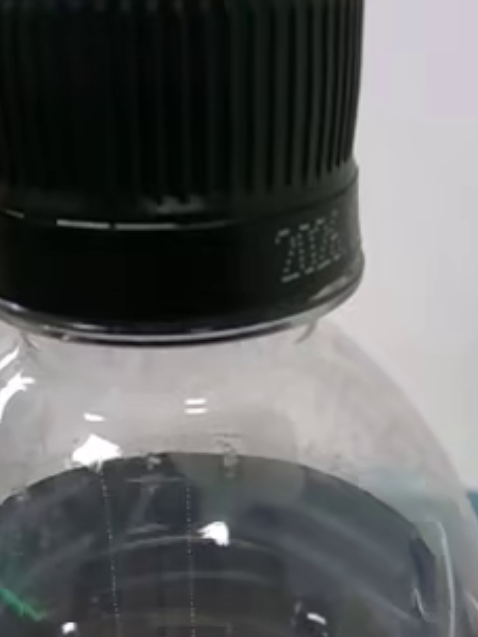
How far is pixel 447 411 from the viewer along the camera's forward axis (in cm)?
49.5

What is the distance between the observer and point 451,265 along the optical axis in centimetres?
48.9

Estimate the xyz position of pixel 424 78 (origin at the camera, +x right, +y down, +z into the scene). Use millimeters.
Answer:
(103, -132, 500)

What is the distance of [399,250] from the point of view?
1.704ft

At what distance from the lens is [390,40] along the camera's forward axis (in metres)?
0.516

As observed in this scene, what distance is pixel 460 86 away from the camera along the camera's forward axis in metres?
0.481

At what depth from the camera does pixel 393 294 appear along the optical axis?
1.717ft

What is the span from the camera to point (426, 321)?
0.506 meters

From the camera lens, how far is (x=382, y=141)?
525 mm

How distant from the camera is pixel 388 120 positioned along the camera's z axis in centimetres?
52.2
